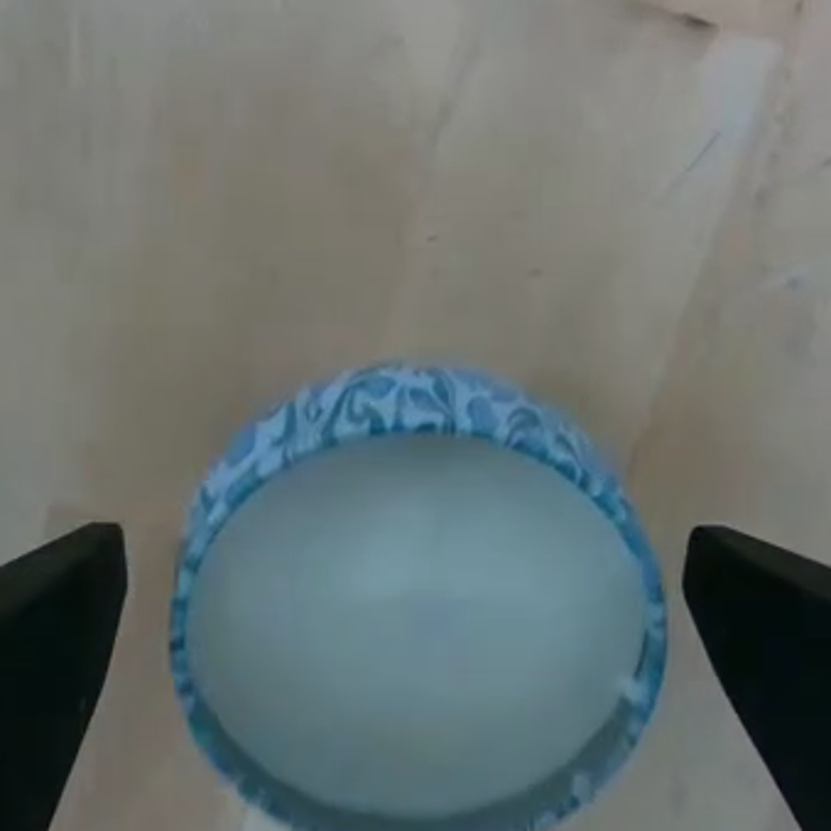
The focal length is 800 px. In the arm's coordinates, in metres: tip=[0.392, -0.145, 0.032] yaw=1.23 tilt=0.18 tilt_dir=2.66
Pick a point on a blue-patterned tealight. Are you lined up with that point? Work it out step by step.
Blue-patterned tealight: at (410, 601)
Where the gripper would land: (411, 556)
Error right in the image ≈ -0.002 m
Error up in the image ≈ -0.001 m
Image right, in the arm's axes = (cos(yaw), sin(yaw)) = (cos(1.23), sin(1.23)) = (0.334, 0.942)
Image up, in the arm's axes = (-sin(yaw), cos(yaw)) = (-0.942, 0.334)
Move = error right · image right + error up · image up = -0.002 · (0.334, 0.942) + (-0.001) · (-0.942, 0.334) = (0.000, -0.002) m
Goal = tip + move = (0.392, -0.145) + (0.000, -0.002) = (0.392, -0.147) m
Distance to move = √(0.000² + (-0.002)²) = 0.002 m
Lined up (within 0.02 m)? 0.002 < 0.02, so yes
